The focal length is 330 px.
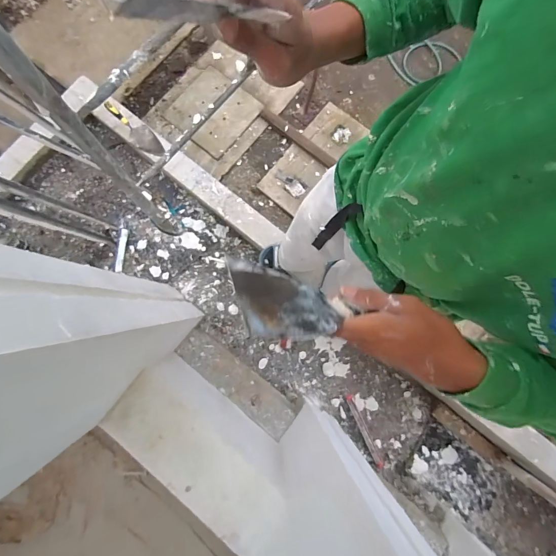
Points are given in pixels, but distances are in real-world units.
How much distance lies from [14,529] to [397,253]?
5.501 ft

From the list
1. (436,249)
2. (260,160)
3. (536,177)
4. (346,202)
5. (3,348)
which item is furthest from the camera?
(260,160)

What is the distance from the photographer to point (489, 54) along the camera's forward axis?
0.704ft

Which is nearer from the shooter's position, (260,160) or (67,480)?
(67,480)

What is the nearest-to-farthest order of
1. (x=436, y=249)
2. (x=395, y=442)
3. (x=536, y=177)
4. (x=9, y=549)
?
(x=536, y=177) → (x=436, y=249) → (x=9, y=549) → (x=395, y=442)

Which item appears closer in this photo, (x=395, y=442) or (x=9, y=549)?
(x=9, y=549)

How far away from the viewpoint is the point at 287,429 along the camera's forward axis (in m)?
1.43

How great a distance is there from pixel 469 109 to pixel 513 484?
2.07m

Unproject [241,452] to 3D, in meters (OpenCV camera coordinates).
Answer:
(-0.132, 0.577, 1.171)

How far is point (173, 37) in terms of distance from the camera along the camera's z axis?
191.6cm

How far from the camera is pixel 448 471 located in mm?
1658

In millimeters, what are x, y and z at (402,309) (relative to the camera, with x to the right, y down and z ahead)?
(108, 25, 306)

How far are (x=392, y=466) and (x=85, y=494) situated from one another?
51.03 inches

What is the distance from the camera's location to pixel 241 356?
5.044 ft

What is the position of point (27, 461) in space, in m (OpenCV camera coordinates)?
(-0.464, 0.333, 0.610)

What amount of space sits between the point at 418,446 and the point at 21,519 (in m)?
1.65

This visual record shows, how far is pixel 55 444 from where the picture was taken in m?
0.71

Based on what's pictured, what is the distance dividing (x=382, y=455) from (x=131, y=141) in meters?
1.85

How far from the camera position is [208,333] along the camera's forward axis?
151.0 cm

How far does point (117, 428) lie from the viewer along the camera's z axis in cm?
100.1

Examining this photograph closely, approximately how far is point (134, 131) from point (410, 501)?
207.9 cm

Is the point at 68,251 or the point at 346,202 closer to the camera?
the point at 346,202

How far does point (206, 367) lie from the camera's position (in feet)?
4.66
